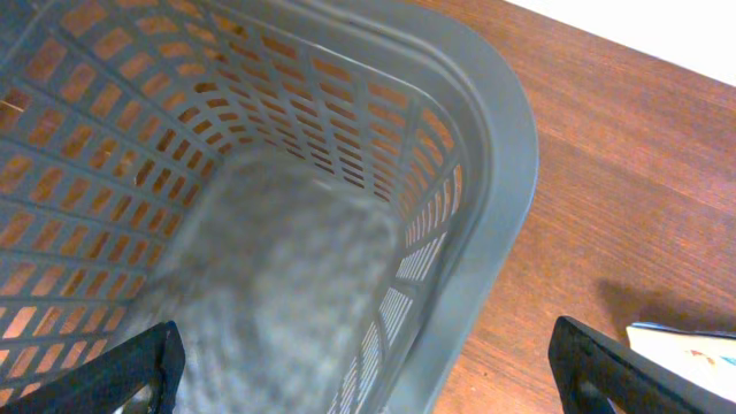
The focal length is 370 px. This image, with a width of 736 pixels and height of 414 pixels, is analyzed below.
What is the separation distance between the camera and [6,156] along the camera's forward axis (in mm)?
215

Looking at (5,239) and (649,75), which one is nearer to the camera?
(5,239)

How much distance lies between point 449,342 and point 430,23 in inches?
5.04

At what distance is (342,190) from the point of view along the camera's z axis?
41.3 cm

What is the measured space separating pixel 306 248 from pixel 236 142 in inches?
5.70

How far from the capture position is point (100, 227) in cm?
31.2

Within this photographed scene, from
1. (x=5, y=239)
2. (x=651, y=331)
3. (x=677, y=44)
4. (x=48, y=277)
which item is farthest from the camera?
(x=677, y=44)

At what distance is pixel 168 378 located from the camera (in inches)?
3.58

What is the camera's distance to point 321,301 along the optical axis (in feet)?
1.273

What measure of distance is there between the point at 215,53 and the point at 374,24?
0.167 metres

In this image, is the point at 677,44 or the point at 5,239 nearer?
the point at 5,239

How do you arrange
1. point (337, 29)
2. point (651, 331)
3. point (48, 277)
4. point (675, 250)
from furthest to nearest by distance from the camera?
point (675, 250), point (651, 331), point (48, 277), point (337, 29)

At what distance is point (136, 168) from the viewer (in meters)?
0.323

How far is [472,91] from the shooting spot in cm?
15.0

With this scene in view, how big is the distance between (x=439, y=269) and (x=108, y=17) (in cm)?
24.8

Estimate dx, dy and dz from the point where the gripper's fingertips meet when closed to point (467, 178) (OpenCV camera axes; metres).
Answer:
(0.042, -0.046, 0.061)

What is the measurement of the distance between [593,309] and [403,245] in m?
0.214

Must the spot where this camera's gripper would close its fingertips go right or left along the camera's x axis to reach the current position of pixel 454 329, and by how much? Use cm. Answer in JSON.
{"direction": "right", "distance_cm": 3.1}

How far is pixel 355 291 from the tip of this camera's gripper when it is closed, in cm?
29.8

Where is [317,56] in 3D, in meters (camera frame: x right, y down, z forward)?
(-0.028, -0.081, 0.200)

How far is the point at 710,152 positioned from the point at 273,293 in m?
0.512

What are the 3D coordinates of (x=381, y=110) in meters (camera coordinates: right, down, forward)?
(0.008, -0.065, 0.248)

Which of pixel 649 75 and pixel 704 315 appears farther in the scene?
pixel 649 75

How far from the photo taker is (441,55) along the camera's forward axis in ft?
0.508

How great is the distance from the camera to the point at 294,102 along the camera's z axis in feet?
0.936

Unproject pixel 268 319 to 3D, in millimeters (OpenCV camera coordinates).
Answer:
(-105, 116, 388)

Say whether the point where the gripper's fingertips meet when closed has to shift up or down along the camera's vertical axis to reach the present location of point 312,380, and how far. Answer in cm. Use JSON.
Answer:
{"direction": "down", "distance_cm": 13.8}
